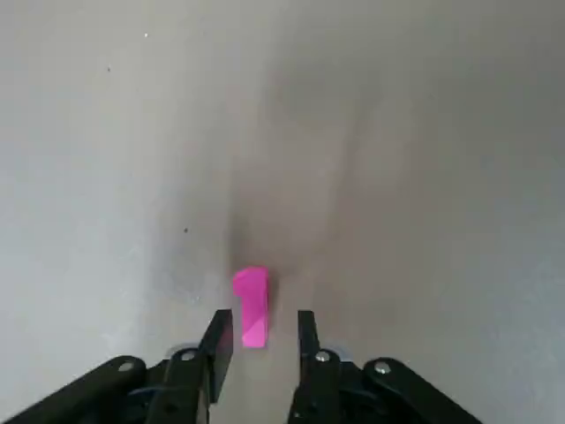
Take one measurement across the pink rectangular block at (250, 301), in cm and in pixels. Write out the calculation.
Physical size ≈ 3.9 cm
Edges: (250, 268), (250, 347)
Apparent size = 347 - 268 = 79 px
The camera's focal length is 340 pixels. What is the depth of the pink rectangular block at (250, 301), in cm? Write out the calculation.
Distance from the camera = focal length · physical size / apparent size = 340 · 3.9 / 79 = 16.8 cm
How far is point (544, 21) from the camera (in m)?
0.147
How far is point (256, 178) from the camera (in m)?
0.167
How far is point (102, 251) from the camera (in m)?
0.180
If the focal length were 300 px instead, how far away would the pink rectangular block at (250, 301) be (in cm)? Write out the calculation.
Distance from the camera = focal length · physical size / apparent size = 300 · 3.9 / 79 = 14.8 cm
